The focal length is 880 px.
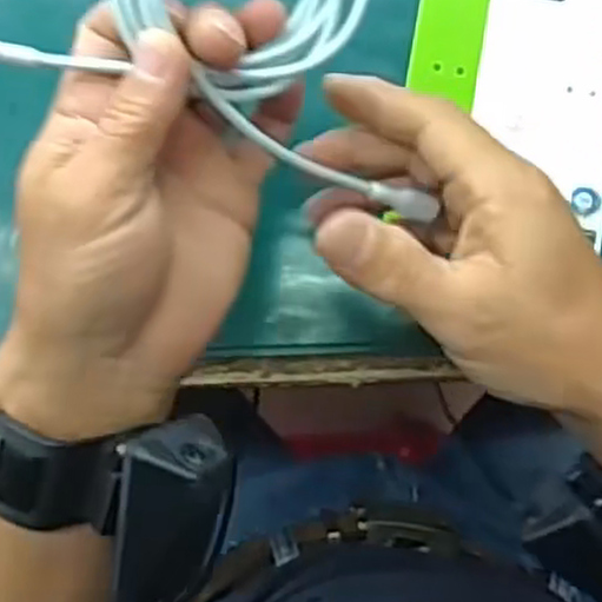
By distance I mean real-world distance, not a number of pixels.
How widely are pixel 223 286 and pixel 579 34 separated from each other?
0.726 ft

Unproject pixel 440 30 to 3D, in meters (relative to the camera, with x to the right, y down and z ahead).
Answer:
(0.067, -0.130, 0.412)

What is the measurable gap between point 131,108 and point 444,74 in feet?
0.633

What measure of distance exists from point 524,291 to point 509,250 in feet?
0.048

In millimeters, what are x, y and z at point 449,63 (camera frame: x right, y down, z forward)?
(71, -113, 411)

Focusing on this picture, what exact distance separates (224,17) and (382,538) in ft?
1.076

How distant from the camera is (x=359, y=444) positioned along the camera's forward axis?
105.7 centimetres

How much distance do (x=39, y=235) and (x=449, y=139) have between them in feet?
0.468

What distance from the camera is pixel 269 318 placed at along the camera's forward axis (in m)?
0.475

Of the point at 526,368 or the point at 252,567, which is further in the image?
the point at 252,567

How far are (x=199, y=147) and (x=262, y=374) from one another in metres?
0.133

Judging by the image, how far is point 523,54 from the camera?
1.347 feet

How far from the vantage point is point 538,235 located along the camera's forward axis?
11.67 inches

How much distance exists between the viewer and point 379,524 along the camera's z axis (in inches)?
20.22

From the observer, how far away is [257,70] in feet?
0.954

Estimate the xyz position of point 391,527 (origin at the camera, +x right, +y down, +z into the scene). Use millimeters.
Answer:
(52, 127, 515)

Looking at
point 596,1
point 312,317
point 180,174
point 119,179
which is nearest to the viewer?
point 119,179

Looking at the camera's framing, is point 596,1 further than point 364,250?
Yes

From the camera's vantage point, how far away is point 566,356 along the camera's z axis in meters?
0.296

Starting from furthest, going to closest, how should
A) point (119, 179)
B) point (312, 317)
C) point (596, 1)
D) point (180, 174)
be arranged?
point (312, 317), point (596, 1), point (180, 174), point (119, 179)

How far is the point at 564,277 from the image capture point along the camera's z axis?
29.8 centimetres

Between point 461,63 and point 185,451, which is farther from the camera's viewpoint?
point 461,63

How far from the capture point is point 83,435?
12.32 inches
